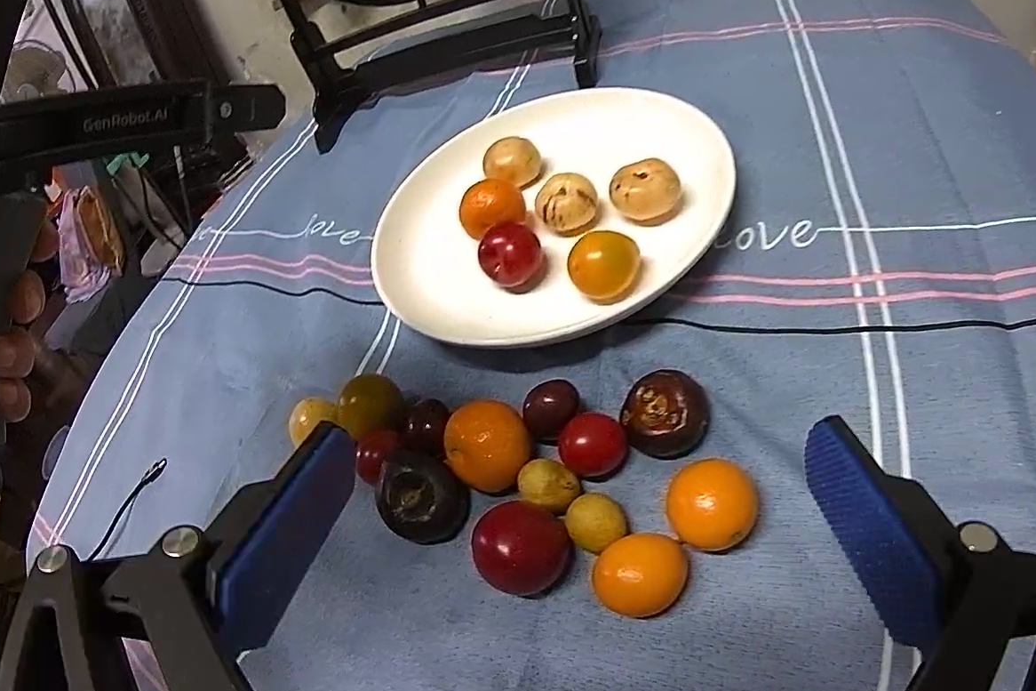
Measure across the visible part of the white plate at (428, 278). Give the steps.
Actual size ≈ 24.9 cm
Edges: (373, 279), (733, 159)
Size in the image = sqrt((733 - 373)^2 + (279 - 159)^2) = 379 px
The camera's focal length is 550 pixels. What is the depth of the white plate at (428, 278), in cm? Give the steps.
Depth = focal length * actual size / size in the image = 550 * 24.9 / 379 = 36.1 cm
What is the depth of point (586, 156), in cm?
41.9
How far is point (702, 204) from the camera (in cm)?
34.1
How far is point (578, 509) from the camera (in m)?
0.217
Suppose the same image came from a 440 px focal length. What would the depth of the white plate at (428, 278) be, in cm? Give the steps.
Depth = focal length * actual size / size in the image = 440 * 24.9 / 379 = 28.9 cm
